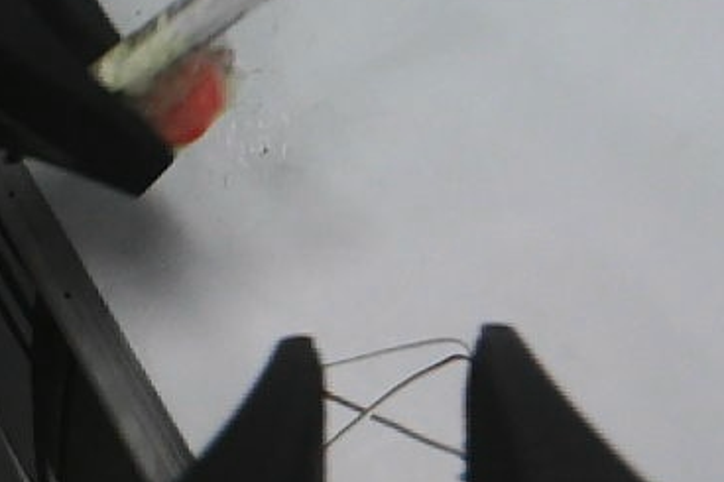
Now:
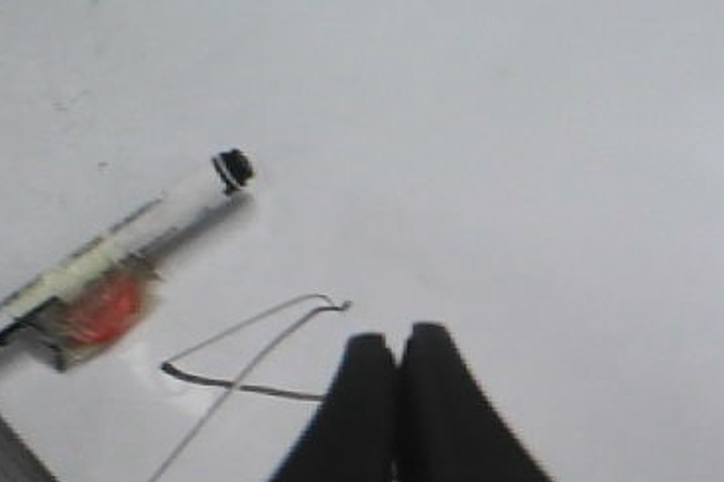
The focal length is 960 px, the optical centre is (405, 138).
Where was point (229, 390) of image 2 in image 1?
[361, 416]
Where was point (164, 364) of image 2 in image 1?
hidden
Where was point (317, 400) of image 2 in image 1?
[445, 451]
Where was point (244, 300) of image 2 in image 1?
[388, 326]
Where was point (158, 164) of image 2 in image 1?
[323, 162]
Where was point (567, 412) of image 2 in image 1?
out of view
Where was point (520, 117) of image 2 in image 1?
[707, 196]
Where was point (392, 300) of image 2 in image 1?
hidden
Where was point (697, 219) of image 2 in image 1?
out of view
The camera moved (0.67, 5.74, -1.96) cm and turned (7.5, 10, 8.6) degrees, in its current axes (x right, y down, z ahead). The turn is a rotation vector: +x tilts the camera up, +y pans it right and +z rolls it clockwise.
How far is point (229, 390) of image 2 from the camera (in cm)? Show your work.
Same point in image 1: (361, 416)
Lens distortion: small
Without the rotation = (361, 416) rotated by (-7.5, -10, -8.6) degrees = (239, 582)
Shift in y = 582 - 390 = 192 px
Pixels from centre = 582 - 138 = 444 px
Depth = (focal length · move down - pixels from centre · move ahead) / shift = (960 · 5.74 - 444 · (-1.96)) / 192 = (5510.4 - (-870.24)) / 192 = 6380.64 / 192 = 33.2 cm
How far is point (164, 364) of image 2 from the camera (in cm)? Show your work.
Same point in image 1: hidden, so can't triangulate
Depth by eye ≈ 34.4 cm
